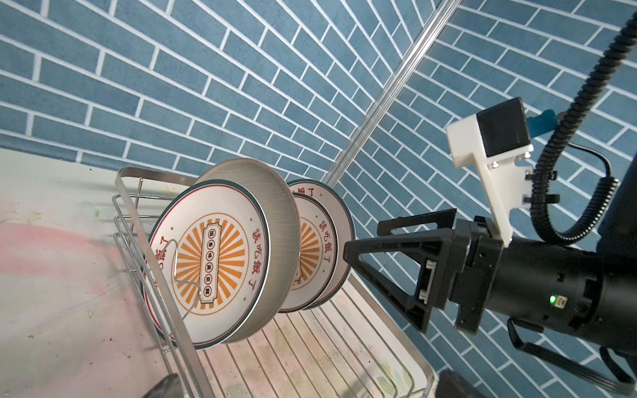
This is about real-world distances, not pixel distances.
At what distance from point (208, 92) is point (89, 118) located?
0.20 meters

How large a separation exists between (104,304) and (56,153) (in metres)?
0.30

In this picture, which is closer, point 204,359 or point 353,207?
point 204,359

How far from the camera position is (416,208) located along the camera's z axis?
0.74m

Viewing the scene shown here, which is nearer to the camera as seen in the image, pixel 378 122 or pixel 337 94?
pixel 337 94

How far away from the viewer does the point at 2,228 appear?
281 millimetres

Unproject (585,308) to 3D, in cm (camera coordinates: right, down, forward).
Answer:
(15.2, 5.9, 14.7)

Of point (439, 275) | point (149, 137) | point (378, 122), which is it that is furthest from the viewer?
point (378, 122)

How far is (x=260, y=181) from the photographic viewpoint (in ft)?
0.98

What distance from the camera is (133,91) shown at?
0.45 metres

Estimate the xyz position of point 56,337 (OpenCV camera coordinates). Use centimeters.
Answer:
(-25.5, 12.5, 22.9)

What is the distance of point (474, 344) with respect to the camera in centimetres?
61.0

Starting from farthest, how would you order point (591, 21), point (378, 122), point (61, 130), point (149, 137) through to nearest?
point (378, 122), point (591, 21), point (149, 137), point (61, 130)

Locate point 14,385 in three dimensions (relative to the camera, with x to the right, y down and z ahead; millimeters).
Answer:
(-252, 142, 188)

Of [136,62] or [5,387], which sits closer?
[5,387]

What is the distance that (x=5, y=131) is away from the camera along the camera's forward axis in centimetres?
37.9

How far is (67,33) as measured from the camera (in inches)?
14.55

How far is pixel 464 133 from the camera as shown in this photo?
174mm

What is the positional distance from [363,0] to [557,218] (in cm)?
59.8

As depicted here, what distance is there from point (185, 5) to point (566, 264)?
1.797 ft

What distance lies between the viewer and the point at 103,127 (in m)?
0.45

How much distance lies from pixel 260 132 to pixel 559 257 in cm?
59.4

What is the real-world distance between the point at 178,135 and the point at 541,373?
0.90 meters
